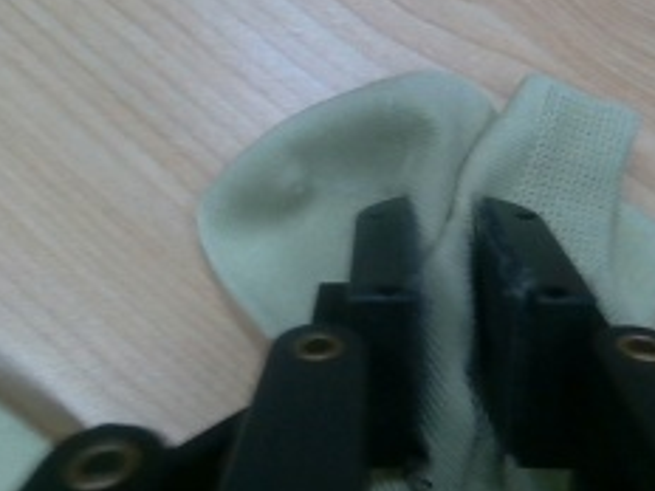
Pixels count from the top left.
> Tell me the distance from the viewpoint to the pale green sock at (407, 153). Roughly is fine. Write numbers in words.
Nine centimetres
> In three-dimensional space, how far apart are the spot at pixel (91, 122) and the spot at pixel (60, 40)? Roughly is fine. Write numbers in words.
Two centimetres
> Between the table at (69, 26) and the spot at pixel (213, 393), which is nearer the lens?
The spot at pixel (213, 393)
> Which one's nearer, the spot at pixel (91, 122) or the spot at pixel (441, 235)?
The spot at pixel (441, 235)
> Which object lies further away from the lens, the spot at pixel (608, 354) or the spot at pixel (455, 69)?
The spot at pixel (455, 69)
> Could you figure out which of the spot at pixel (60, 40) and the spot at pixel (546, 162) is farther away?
The spot at pixel (60, 40)
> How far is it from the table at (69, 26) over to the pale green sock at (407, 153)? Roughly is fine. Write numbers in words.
Nine centimetres
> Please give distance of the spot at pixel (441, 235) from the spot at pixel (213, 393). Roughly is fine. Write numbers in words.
Five centimetres
